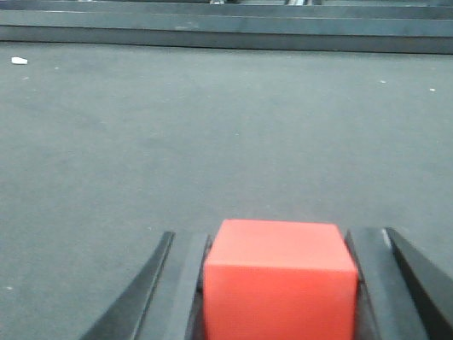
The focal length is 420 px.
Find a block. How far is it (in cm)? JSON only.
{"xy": [279, 289], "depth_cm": 9.2}
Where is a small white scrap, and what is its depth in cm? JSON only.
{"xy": [18, 61], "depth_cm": 94.3}
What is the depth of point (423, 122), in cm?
68.5
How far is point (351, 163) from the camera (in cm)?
58.8
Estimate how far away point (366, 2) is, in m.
1.744
